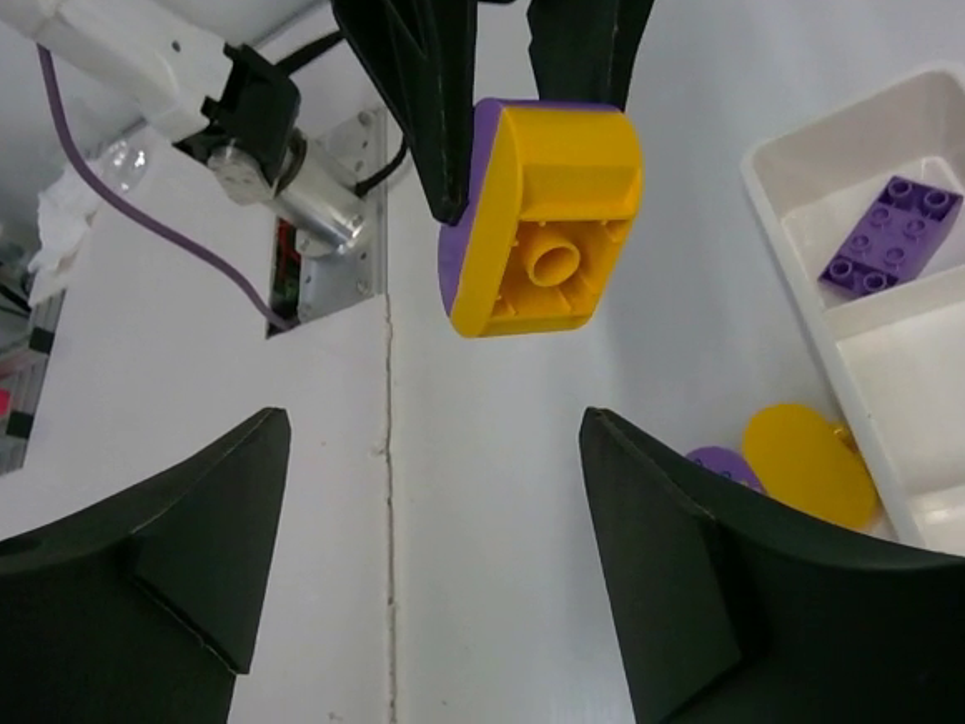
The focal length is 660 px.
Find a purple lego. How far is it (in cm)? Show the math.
Position in the image: (907, 223)
Edge pixels: (862, 216), (925, 262)
Span in pixels = √((925 - 862)² + (262 - 216)²) = 78 px
True span ≈ 3.6 cm
Depth = focal length · true span / span in pixels = 660 · 3.6 / 78 = 30.5 cm
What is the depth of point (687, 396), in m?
0.355
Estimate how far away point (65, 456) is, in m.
0.691
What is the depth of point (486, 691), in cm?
35.7
